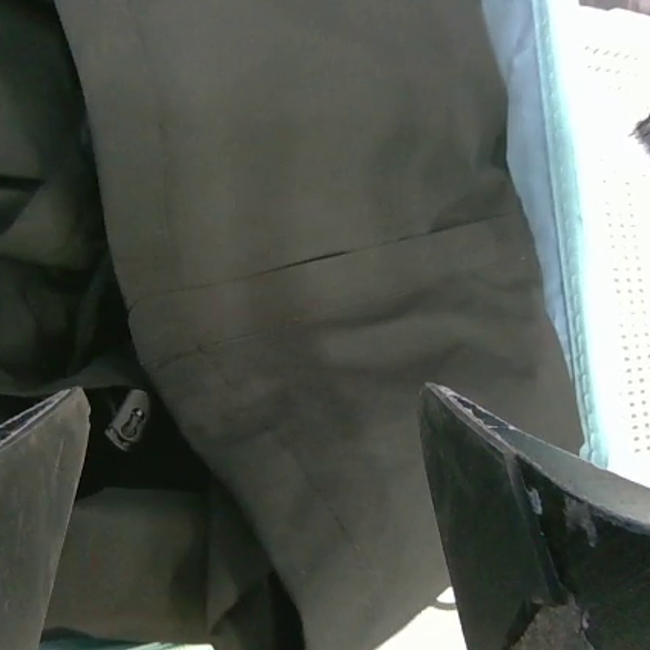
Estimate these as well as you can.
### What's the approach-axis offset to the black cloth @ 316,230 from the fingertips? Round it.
around 4 in

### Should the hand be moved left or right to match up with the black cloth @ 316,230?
right

